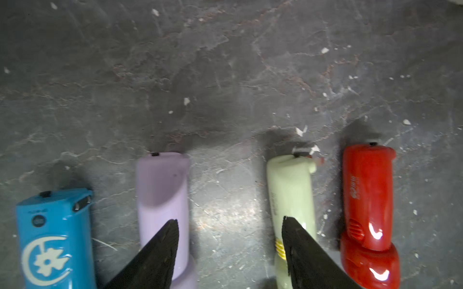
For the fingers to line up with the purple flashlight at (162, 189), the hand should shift 51 mm left.
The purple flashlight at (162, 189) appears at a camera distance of 119 mm.
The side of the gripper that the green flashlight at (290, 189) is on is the right.
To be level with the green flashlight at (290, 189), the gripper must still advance 36 mm.
